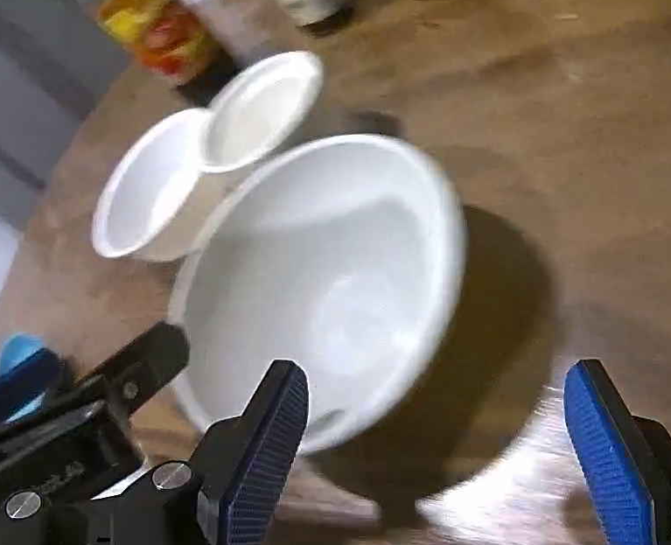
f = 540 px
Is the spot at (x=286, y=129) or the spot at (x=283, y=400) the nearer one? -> The spot at (x=283, y=400)
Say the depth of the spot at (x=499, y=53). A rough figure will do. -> 29 cm
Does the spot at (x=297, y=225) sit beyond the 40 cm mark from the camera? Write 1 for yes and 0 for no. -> 0
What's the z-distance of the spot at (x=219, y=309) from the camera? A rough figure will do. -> 26 cm
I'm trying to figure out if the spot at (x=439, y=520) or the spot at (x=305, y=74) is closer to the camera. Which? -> The spot at (x=439, y=520)
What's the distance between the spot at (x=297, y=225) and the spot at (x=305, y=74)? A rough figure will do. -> 9 cm
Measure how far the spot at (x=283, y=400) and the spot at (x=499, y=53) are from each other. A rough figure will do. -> 27 cm
